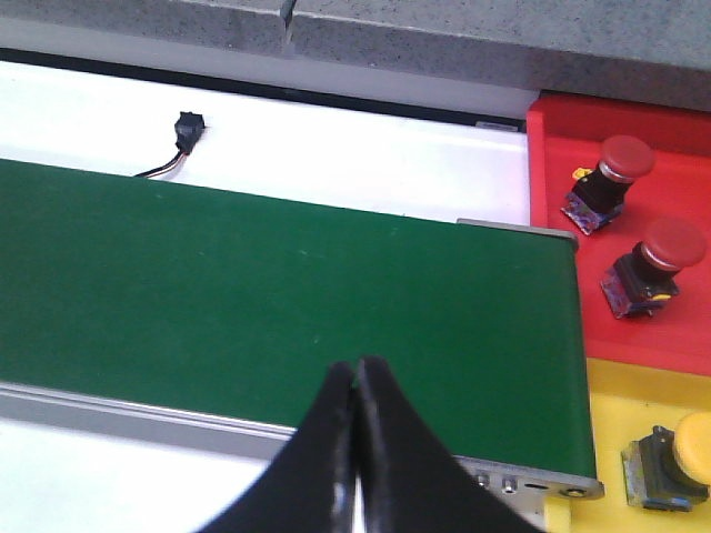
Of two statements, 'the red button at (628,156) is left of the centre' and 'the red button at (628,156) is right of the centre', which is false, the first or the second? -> the first
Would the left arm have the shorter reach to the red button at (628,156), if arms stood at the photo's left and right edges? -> no
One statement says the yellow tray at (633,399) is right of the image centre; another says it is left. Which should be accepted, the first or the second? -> the first
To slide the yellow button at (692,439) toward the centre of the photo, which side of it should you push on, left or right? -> right
